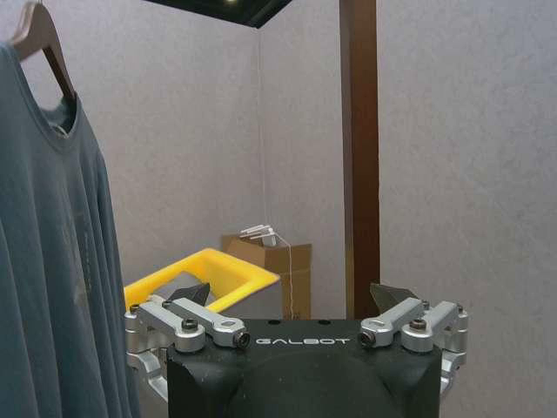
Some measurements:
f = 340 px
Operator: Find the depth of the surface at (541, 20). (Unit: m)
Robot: About 0.97 metres
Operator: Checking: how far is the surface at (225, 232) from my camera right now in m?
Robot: About 2.22 metres
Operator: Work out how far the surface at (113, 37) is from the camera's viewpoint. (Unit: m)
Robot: About 1.88 metres
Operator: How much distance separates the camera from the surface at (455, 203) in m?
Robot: About 1.22 metres
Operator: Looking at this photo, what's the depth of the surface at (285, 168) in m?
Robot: About 2.14 metres
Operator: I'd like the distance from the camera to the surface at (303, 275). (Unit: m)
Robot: About 1.94 metres
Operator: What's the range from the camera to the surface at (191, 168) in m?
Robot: About 2.10 metres
